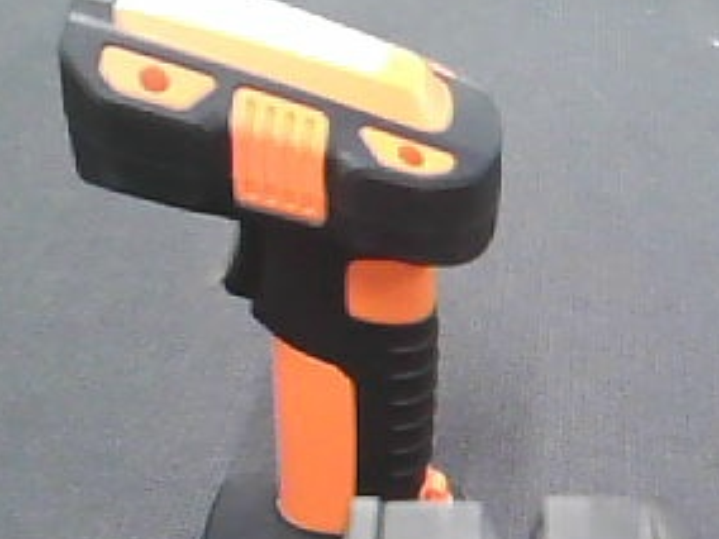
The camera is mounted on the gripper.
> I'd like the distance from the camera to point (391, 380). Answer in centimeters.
33.5
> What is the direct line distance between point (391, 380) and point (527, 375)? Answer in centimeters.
14.5
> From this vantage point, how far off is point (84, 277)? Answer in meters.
0.525
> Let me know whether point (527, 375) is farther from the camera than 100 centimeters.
No.
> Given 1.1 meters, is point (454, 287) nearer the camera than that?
Yes.
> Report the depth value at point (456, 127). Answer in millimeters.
295
